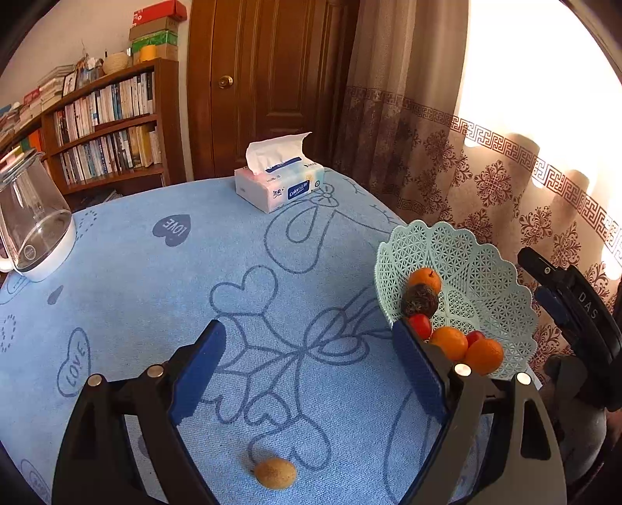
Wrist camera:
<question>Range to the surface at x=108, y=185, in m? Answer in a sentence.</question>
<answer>Its depth is about 0.89 m.</answer>
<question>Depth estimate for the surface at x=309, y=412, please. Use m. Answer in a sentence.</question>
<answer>That's 0.16 m.</answer>
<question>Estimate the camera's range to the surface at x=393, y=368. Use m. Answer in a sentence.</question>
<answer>I'd say 0.20 m.</answer>
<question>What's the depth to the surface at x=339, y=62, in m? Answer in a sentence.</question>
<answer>It's roughly 0.92 m from the lens.</answer>
